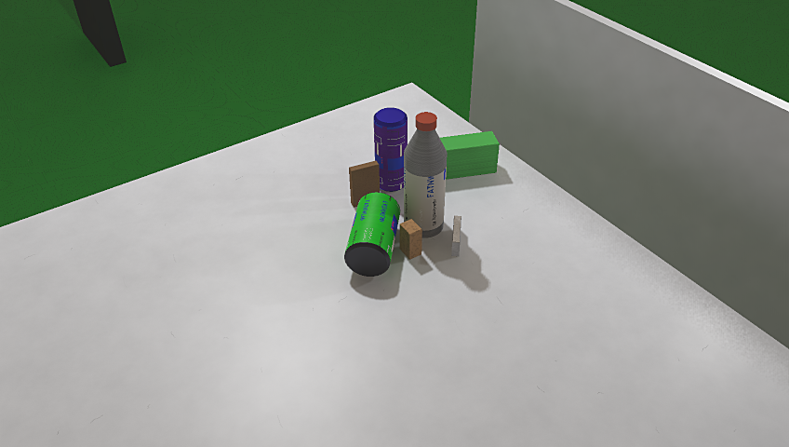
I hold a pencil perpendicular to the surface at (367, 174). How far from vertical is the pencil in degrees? 90
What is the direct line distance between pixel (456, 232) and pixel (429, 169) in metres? 0.110
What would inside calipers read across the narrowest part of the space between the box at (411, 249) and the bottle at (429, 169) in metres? 0.018
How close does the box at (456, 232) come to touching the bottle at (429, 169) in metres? 0.016
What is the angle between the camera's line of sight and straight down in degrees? 49
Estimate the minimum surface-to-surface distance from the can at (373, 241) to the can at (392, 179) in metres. 0.079
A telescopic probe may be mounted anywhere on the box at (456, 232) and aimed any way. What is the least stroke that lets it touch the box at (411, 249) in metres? 0.044
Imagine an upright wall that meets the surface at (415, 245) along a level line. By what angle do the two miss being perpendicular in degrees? 90
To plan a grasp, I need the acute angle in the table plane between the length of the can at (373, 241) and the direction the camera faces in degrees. 8
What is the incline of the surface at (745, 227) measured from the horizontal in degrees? 90
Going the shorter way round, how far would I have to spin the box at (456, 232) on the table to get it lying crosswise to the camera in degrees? 84
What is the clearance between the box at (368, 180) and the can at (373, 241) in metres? 0.039
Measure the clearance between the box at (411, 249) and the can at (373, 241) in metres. 0.005
